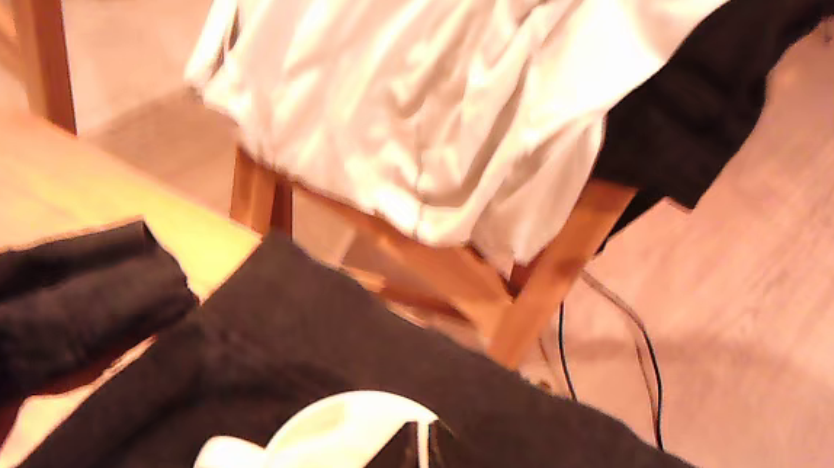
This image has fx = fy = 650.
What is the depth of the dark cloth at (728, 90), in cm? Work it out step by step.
Real size ≈ 5.5 cm
Opposite edges: (682, 44), (758, 120)
Size in pixels = √((758 - 682)² + (120 - 44)²) = 107 px
Depth = focal length × real size / size in pixels = 650 × 5.5 / 107 = 33.4 cm
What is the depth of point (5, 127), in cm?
40.6
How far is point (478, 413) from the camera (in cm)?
33.2
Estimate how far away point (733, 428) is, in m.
1.220
